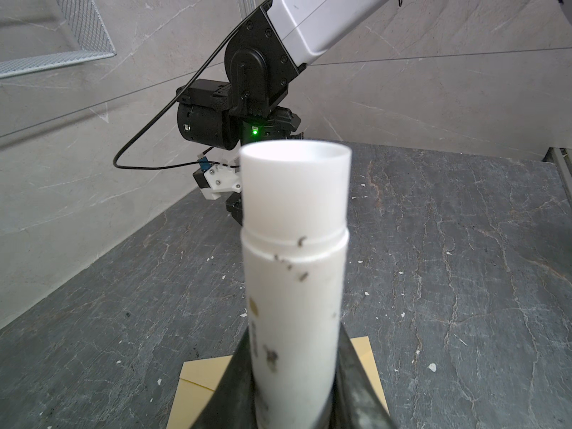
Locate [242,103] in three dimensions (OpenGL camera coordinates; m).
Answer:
(-0.043, 0.103, -0.236)

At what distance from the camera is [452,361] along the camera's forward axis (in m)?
0.25

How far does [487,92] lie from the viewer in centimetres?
47.9

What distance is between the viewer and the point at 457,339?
26.0cm

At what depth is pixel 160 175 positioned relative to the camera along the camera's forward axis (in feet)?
1.86

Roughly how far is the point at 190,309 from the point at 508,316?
1.305 feet

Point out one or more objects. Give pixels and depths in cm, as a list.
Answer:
- white tube [294, 242]: 4.3 cm

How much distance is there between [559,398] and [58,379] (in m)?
0.54

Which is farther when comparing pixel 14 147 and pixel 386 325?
pixel 14 147

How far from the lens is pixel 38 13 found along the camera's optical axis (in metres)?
0.36

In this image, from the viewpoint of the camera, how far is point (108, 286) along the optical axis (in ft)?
1.36

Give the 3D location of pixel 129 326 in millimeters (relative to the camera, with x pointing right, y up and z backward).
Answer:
(-219, -146, -352)

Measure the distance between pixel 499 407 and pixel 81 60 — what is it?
0.60 m

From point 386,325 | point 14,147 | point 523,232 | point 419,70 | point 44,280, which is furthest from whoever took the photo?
point 419,70

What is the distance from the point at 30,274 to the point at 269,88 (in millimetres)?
505

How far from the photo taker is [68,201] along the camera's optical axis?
444mm

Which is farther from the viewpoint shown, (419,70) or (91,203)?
(419,70)

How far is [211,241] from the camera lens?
45.2 cm
